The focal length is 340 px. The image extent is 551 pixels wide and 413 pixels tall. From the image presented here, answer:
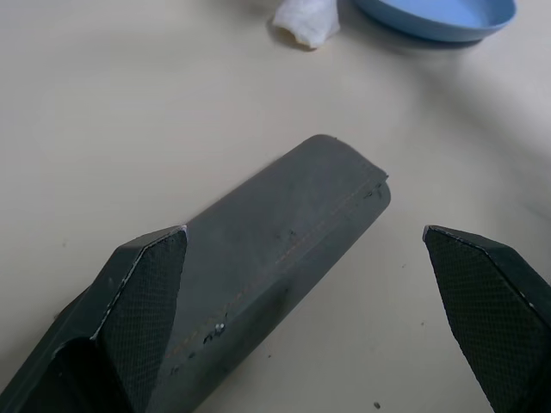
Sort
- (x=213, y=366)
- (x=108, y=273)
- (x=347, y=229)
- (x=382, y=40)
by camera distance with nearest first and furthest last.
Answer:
(x=108, y=273)
(x=213, y=366)
(x=347, y=229)
(x=382, y=40)

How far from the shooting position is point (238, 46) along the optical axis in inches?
10.26

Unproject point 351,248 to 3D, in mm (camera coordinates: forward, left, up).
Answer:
(163, -37, -20)

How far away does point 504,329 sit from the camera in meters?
0.066

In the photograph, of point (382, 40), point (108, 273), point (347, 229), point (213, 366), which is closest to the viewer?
point (108, 273)

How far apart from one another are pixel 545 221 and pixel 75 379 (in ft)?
0.754

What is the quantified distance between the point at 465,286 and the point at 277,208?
0.075m

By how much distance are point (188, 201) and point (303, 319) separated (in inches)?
3.22

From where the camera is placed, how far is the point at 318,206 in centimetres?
14.0

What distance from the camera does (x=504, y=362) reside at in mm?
67

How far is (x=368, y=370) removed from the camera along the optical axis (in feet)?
0.425

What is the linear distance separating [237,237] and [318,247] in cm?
3.2

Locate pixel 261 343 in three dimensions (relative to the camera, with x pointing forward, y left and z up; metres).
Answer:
(0.134, 0.005, -0.055)

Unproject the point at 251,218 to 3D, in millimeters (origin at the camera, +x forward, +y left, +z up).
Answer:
(133, 9, -5)

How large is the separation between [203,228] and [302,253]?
0.128 feet

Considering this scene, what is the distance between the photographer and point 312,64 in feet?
0.831

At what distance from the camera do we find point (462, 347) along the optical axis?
0.083 metres

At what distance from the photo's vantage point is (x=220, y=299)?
11.0cm

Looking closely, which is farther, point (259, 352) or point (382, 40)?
point (382, 40)

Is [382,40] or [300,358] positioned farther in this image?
[382,40]

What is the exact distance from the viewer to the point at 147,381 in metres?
0.071

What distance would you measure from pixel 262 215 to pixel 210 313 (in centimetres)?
4.4
